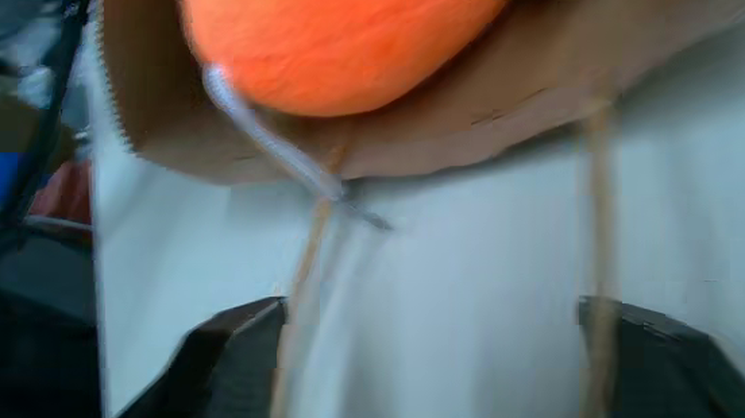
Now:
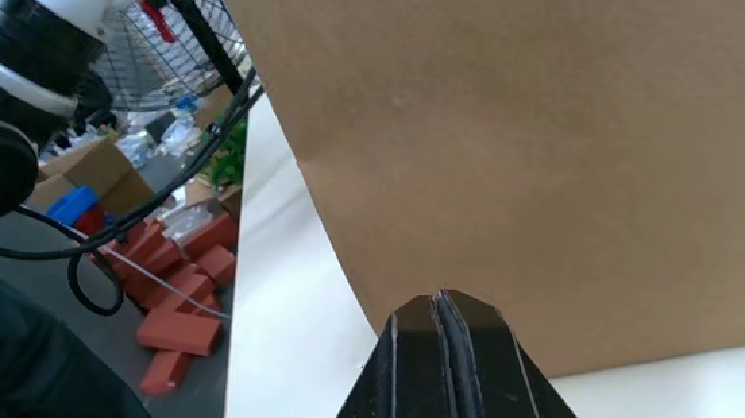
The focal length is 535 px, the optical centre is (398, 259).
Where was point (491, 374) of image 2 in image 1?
on the gripper
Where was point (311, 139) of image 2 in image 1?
moved
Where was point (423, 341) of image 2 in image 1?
on the gripper
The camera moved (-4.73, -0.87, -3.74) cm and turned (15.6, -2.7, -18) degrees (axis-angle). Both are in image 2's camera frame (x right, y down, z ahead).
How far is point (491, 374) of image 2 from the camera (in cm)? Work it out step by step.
Same point in image 1: it moves with the camera, so can't triangulate
Depth ≈ 6.7 cm
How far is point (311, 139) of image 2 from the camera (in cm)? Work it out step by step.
Same point in image 1: it moved, so can't triangulate
Depth ≈ 12.3 cm
